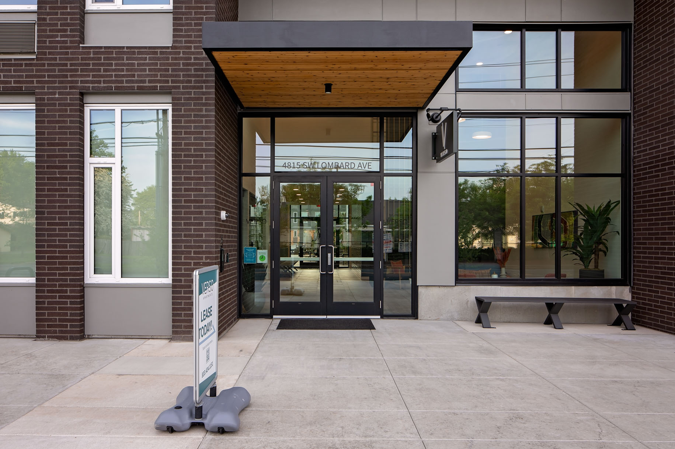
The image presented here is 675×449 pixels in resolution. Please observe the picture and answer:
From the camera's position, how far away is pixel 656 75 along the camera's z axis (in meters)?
7.20

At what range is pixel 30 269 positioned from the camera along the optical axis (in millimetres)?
6510

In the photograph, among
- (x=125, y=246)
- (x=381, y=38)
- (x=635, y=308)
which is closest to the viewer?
(x=381, y=38)

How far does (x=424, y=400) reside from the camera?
4063mm

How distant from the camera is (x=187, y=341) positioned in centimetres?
620

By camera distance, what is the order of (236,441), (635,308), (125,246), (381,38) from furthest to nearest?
(635,308)
(125,246)
(381,38)
(236,441)

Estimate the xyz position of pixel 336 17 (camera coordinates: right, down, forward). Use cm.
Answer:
(-3, -402, 771)

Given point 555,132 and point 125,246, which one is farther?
point 555,132

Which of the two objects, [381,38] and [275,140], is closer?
[381,38]

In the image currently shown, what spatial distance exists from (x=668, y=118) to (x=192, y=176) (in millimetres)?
8161

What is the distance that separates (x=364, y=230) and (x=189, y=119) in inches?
146

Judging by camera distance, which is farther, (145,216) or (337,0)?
(337,0)

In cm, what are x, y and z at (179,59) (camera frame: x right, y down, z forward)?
(-246, -259, 626)

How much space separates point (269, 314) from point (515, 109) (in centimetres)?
629

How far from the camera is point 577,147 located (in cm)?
785

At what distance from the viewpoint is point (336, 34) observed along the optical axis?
17.5 ft

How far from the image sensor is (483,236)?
310 inches

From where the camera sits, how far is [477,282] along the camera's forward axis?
7.80 metres

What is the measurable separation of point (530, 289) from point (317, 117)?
17.6 ft

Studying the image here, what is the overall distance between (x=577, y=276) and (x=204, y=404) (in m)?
7.30

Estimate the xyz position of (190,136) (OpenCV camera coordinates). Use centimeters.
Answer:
(-228, -137, 622)

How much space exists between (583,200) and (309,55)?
6.03m

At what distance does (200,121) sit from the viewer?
6.24 m
